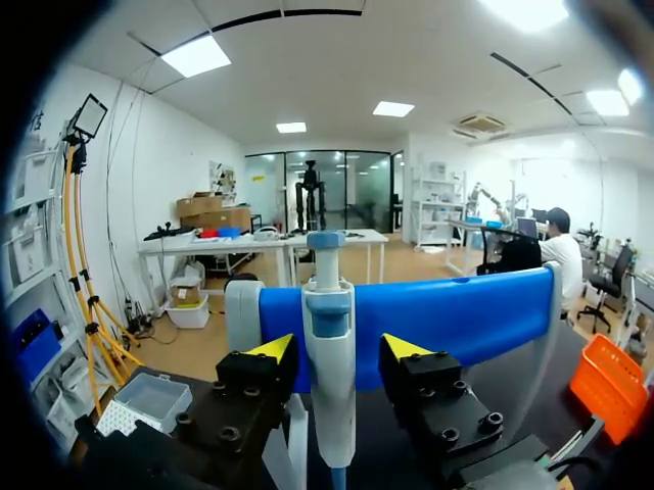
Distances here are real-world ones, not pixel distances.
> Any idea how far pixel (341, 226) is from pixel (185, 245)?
4.6m
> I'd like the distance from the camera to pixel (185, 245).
1.5m
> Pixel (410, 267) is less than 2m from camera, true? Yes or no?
no
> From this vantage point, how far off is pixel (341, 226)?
5.8m
